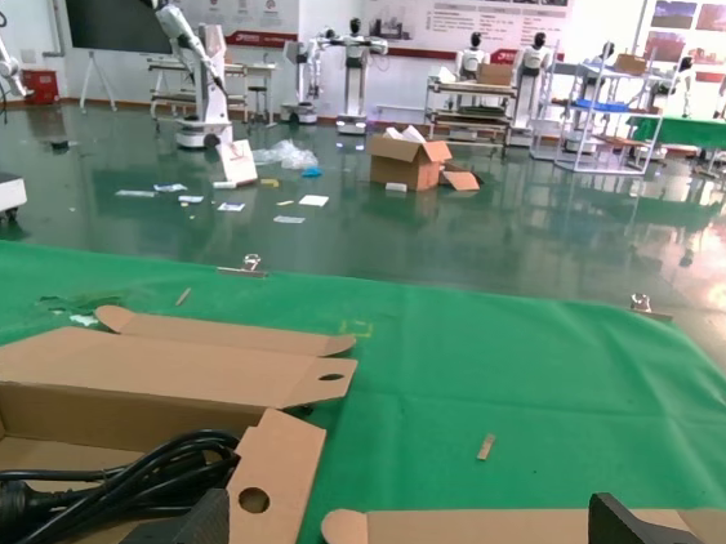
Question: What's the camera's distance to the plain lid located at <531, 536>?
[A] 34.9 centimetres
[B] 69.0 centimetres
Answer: [A]

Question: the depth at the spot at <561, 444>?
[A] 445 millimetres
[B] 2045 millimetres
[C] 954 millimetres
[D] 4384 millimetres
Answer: [A]

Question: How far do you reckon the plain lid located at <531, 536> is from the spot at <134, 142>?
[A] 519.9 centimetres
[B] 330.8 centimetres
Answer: [A]

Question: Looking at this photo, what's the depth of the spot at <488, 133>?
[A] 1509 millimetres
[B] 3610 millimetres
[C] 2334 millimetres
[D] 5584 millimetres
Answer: [D]

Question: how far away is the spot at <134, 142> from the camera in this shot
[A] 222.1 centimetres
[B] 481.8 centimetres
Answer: [B]

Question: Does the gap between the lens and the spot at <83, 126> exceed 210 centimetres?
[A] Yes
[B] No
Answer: [A]

